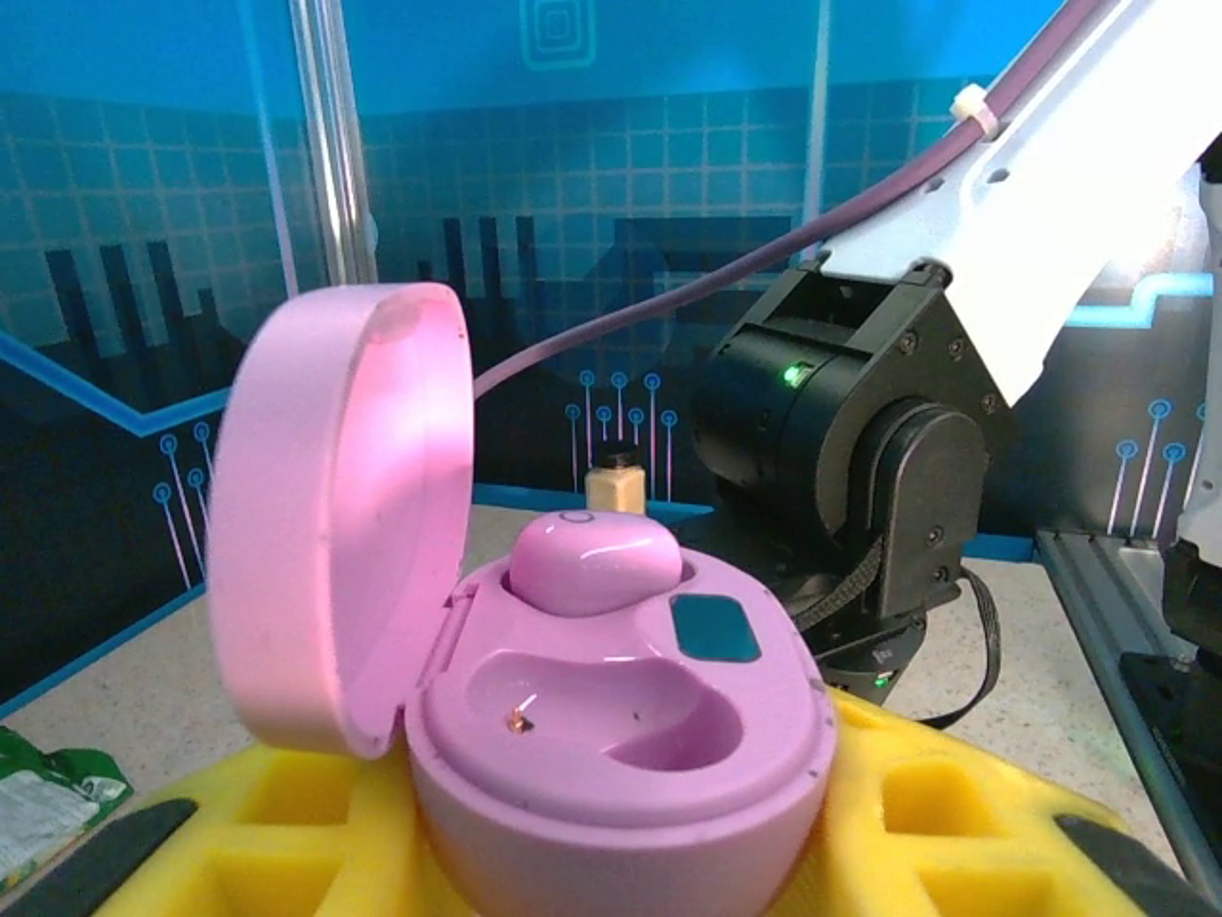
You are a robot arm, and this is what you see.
Report the point-to-point distance between the lid located at [319, 516] and the pink charging case located at [608, 702]. Use meters. -> That's roughly 0.035m.
So how long's the seated earbud located at [579, 562] (meters)? -> Somewhere around 0.020m.
Estimate how far from the lens the pink charging case located at [608, 702] is. Use meters. -> Depth: 0.070m.
Tell me which of the lid located at [319, 516] and the seated earbud located at [579, 562] is more distant from the lens. -> Looks like the seated earbud.
